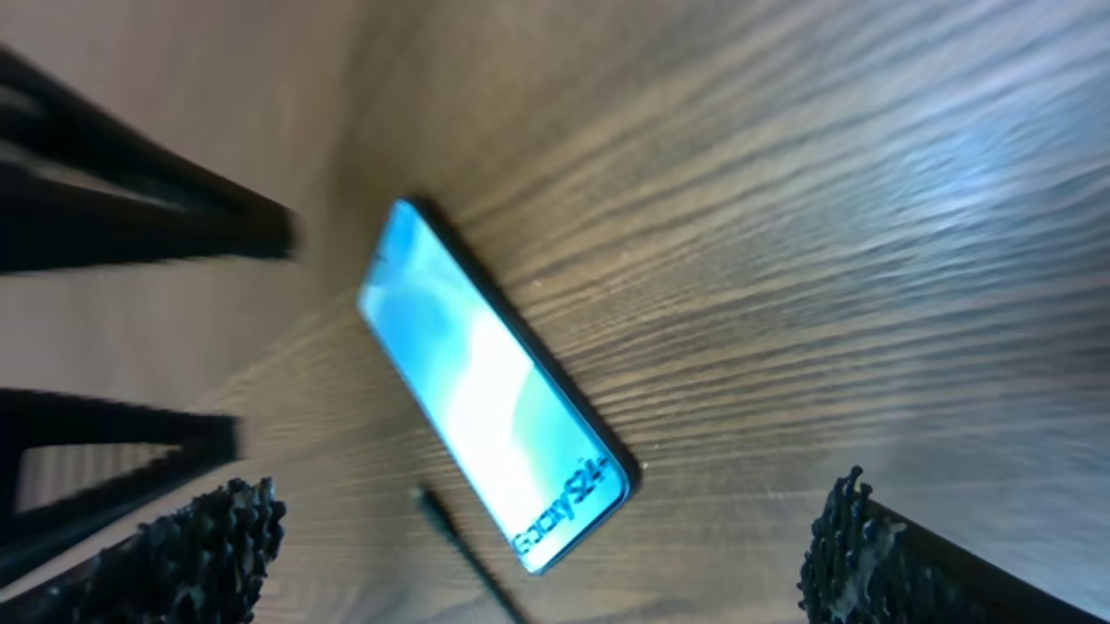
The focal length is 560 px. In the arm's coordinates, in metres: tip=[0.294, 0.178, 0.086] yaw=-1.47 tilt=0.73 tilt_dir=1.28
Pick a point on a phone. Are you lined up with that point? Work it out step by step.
Phone: pixel (548, 467)
Going straight down, the gripper lands at: (755, 384)
Offset right in the image ≈ -0.074 m
Offset up in the image ≈ -0.046 m
Image right, in the arm's axes = (cos(yaw), sin(yaw)) = (cos(-1.47), sin(-1.47)) = (0.101, -0.995)
Image up, in the arm's axes = (-sin(yaw), cos(yaw)) = (0.995, 0.101)
Move = offset right × image right + offset up × image up = -0.074 × (0.101, -0.995) + (-0.046) × (0.995, 0.101) = (-0.053, 0.069) m
Target = tip + move = (0.294, 0.178) + (-0.053, 0.069) = (0.241, 0.247) m
Length of the move = √((-0.053)² + 0.069²) = 0.087 m
Lined up (within 0.02 m)? 0.087 ≥ 0.02, so no
